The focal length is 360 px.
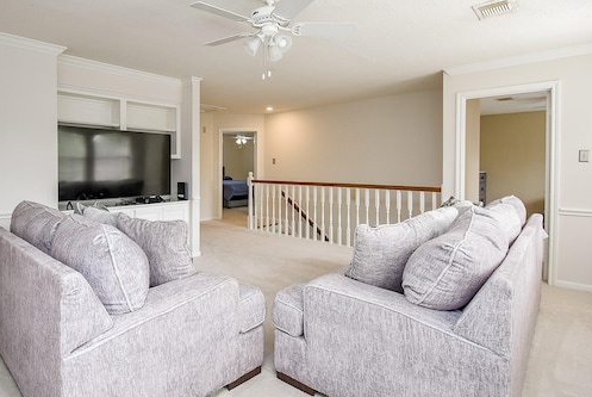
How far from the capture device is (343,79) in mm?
4653

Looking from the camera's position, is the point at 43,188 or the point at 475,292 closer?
the point at 475,292

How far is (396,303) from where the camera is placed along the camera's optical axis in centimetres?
162

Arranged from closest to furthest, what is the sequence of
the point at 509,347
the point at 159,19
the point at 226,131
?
1. the point at 509,347
2. the point at 159,19
3. the point at 226,131

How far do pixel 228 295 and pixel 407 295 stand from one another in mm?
838

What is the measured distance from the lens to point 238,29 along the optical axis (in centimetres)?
285

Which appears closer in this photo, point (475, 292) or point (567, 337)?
point (475, 292)

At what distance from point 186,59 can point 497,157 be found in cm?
614

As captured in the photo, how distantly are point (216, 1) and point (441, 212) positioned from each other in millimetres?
1998

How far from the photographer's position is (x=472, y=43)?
3370 millimetres

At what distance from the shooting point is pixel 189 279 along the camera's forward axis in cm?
180

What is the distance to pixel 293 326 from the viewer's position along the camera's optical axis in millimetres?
1874

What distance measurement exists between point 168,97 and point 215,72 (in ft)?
2.51

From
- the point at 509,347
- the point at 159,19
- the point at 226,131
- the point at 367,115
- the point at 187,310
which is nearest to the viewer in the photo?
the point at 509,347

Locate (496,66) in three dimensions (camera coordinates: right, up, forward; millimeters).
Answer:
(2105, 1416, 3932)

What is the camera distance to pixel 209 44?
2484 mm

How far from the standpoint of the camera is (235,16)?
2.00 m

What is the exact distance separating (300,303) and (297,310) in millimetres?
46

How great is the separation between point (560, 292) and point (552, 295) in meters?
0.15

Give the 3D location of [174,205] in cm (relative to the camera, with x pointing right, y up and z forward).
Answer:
(-150, -8, 425)

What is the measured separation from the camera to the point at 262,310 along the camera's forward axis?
1.99m

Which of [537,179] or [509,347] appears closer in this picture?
[509,347]

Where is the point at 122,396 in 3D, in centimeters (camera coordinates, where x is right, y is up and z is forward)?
(-69, -78, 139)
